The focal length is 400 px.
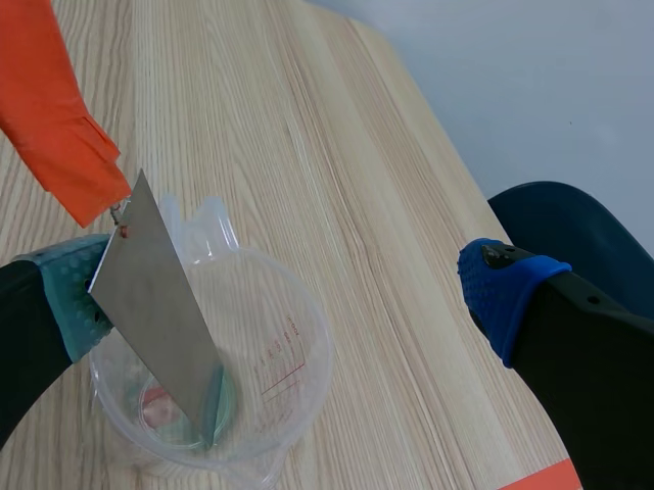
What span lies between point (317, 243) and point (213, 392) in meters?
0.156

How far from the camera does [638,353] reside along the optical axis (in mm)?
62

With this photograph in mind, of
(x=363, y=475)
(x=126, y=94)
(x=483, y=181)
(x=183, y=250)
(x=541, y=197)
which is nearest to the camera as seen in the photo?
(x=183, y=250)

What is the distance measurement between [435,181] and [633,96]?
0.407 metres

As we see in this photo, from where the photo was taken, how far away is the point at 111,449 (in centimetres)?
18.8

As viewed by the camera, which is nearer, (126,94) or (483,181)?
(126,94)

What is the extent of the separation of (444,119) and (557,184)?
1.000 ft

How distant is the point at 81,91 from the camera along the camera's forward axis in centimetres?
30.8

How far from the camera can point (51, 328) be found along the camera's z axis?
8.2 cm

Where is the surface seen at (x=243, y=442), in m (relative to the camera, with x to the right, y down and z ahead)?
(-0.049, 0.109, 0.216)

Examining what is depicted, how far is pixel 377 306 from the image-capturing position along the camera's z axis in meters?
0.316

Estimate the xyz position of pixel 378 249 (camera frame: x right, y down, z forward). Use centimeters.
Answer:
(4.0, 0.6, 35.5)

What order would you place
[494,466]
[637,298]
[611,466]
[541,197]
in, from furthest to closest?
[541,197] > [637,298] > [494,466] > [611,466]

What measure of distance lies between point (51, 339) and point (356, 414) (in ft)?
0.679

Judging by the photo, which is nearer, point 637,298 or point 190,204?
point 190,204

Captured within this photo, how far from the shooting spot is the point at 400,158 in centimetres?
46.1

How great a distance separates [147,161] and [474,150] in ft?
2.022

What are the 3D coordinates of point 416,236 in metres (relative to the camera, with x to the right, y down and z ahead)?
(0.081, -0.006, 0.390)

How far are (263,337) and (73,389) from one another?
0.342 feet

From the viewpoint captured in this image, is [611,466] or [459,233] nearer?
[611,466]

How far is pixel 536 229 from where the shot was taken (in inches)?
18.38

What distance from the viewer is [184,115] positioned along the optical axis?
1.128 ft

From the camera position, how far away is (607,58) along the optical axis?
593 millimetres
